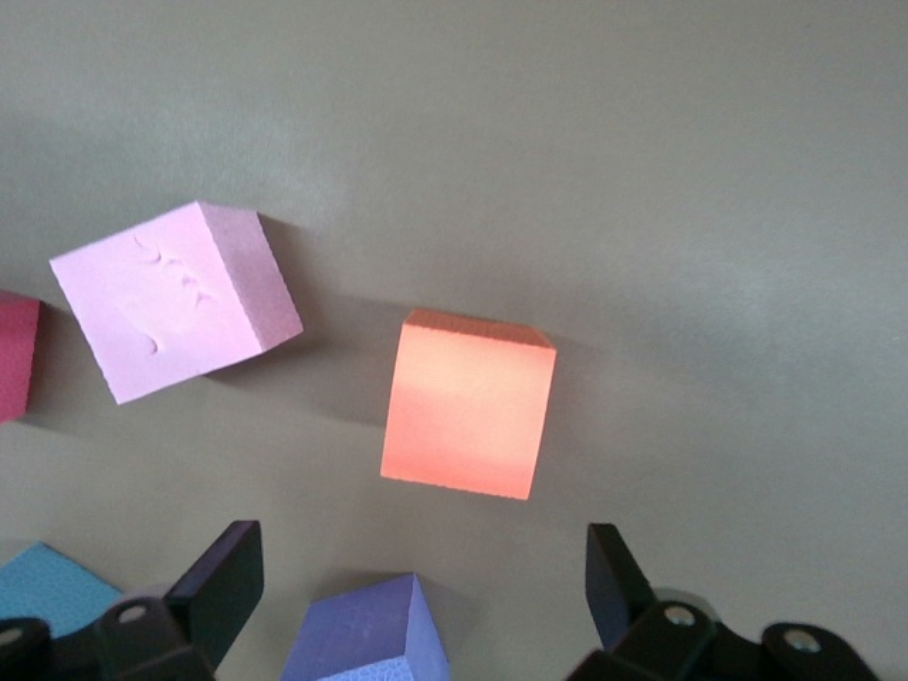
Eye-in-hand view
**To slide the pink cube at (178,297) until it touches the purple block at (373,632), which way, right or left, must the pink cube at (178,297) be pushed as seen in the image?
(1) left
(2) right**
(2)

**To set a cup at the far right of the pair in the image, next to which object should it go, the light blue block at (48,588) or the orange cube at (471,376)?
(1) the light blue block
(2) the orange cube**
(2)

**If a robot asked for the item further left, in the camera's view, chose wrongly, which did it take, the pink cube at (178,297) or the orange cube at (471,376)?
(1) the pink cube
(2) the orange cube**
(2)

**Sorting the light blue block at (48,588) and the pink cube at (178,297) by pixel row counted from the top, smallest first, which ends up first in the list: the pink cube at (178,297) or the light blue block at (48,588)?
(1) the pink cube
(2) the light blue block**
(1)

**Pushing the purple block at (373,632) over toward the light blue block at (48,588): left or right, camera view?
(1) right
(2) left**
(2)

